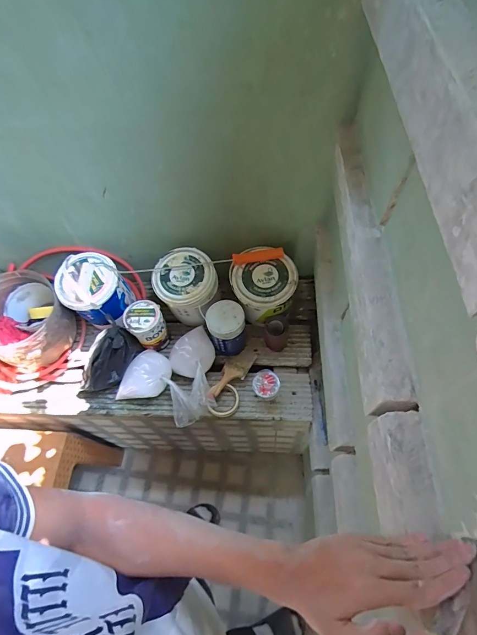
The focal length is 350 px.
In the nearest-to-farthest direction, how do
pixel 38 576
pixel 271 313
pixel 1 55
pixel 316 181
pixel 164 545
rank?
1. pixel 38 576
2. pixel 164 545
3. pixel 1 55
4. pixel 316 181
5. pixel 271 313

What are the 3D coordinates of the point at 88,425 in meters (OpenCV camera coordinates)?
(-0.492, 0.355, 1.116)

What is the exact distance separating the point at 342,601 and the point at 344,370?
47.7 centimetres

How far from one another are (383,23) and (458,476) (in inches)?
20.97

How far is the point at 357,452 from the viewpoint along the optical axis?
67.3cm

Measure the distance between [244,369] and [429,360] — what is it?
0.650m

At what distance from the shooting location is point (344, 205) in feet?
2.129

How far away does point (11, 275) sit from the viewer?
3.221 ft

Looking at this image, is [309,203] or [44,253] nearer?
[309,203]

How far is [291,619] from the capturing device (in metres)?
1.133

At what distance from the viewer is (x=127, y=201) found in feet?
3.231

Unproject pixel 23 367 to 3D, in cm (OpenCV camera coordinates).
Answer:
(-64.6, 15.3, 102.5)

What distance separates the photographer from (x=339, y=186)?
26.68 inches

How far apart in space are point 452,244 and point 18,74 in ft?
2.624

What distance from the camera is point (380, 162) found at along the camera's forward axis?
587 mm

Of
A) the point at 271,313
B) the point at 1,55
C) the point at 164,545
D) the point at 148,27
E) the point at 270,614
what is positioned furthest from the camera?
the point at 270,614

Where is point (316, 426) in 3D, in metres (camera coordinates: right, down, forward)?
(0.221, 0.311, 0.977)

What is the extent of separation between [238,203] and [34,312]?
65.5 cm

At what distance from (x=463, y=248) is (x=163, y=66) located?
82.7 cm

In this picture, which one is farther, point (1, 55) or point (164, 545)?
point (1, 55)

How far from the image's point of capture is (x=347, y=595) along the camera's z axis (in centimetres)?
31.4

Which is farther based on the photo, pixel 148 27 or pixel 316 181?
pixel 316 181

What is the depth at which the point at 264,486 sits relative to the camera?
4.594 feet
